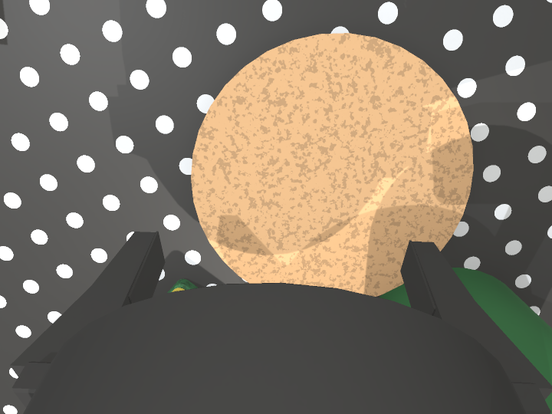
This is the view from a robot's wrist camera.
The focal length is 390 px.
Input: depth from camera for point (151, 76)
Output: about 135 millimetres
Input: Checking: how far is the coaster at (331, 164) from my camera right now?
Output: about 141 millimetres
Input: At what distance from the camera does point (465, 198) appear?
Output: about 145 millimetres
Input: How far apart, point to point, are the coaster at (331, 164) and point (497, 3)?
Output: about 75 millimetres
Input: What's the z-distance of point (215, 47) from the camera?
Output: about 132 millimetres
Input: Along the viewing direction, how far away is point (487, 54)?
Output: about 132 millimetres
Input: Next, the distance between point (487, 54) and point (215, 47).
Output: about 93 millimetres
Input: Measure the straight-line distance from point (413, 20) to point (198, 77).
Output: about 75 millimetres
